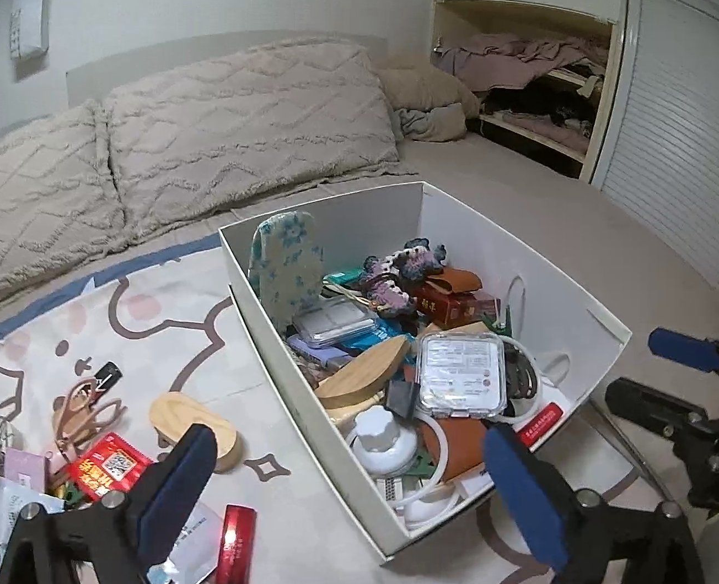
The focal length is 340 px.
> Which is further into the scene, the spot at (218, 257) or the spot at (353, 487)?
spot at (218, 257)
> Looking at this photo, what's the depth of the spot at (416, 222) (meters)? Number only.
0.45
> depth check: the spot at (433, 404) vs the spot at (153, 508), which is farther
spot at (433, 404)
